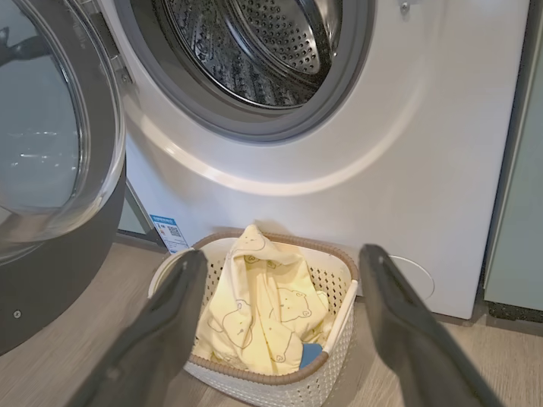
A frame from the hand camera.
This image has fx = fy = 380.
Between pixel (174,166) and pixel (170,225), which is further from where the shot was taken?
A: pixel (174,166)
B: pixel (170,225)
B
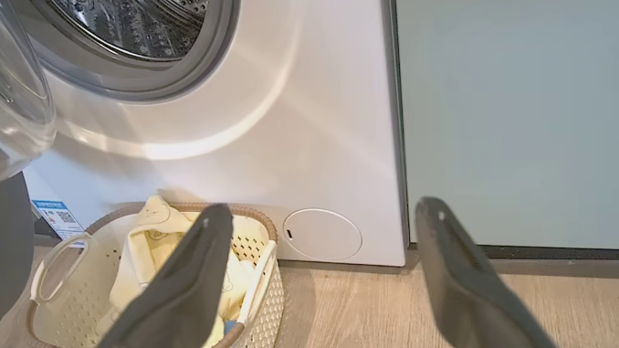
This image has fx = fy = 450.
Between pixel (139,133) and pixel (352,105), which is further from where the shot was taken?
A: pixel (352,105)
B: pixel (139,133)
B
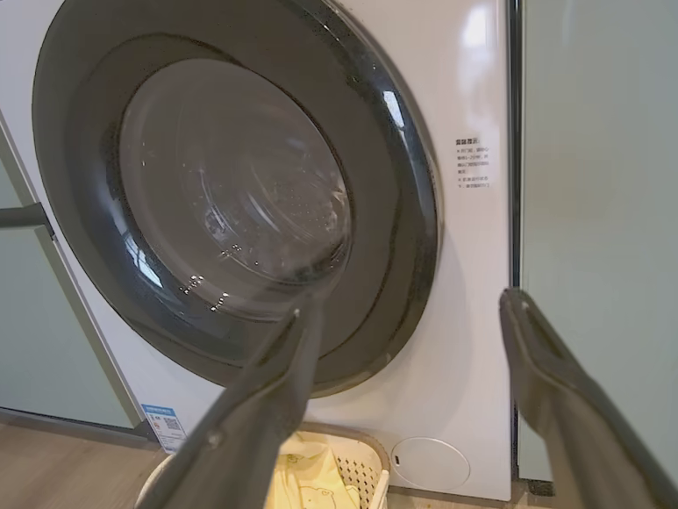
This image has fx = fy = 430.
Between pixel (175,422) and pixel (416,163), which is further from where the shot was taken?
A: pixel (175,422)
B: pixel (416,163)
A
